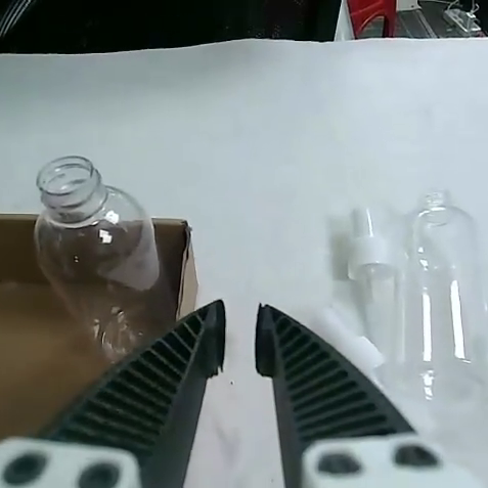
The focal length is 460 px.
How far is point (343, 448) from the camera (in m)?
0.076
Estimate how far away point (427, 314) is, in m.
0.240
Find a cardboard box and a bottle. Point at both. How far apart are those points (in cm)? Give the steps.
Cardboard box: pixel (5, 357), depth ≈ 22.6 cm
Bottle: pixel (435, 363), depth ≈ 22.4 cm
Gap in the image plane ≈ 20.9 cm
Depth gap = 22.6 - 22.4 = 0.2 cm
Distance = sqrt(gap in the image plane^2 + depth gap^2) = sqrt(20.9^2 + 0.2^2) = 20.9 cm
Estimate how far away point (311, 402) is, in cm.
9.4
